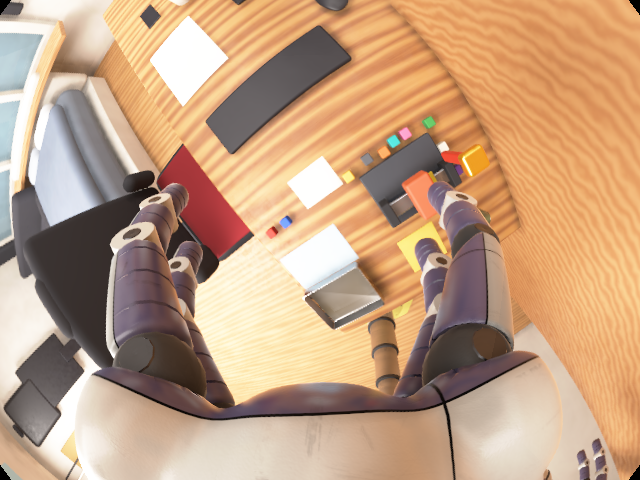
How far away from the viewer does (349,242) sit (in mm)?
725

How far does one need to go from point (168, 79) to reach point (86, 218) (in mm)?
551

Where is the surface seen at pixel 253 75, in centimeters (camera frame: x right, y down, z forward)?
(-18.9, -46.7, 53.8)

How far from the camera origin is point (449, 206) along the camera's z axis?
14.7cm

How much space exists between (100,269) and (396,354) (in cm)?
132.9

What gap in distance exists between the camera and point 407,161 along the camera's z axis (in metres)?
0.590

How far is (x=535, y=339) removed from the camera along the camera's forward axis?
4.901ft

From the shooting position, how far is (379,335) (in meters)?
1.195

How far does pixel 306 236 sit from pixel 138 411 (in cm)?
70.7

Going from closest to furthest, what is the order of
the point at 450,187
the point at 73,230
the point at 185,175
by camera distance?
the point at 450,187
the point at 73,230
the point at 185,175

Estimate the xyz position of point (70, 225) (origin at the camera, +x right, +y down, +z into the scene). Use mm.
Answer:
(-795, -46, 446)

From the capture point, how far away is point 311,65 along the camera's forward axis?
0.516 meters

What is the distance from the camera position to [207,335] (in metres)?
2.123

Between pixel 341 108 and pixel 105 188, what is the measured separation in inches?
60.66

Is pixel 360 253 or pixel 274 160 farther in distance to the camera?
pixel 360 253

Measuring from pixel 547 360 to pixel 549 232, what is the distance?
1.982 meters

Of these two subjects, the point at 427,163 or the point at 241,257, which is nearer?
the point at 427,163

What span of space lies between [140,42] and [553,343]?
7.122 ft

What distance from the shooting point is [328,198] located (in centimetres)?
68.0

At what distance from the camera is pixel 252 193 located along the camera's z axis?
2.292 ft

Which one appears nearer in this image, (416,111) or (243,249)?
(416,111)

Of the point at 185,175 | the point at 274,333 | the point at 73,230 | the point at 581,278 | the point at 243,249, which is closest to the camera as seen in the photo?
the point at 581,278

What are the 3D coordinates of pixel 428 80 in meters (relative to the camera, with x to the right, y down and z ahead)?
(0.306, -0.450, 0.510)
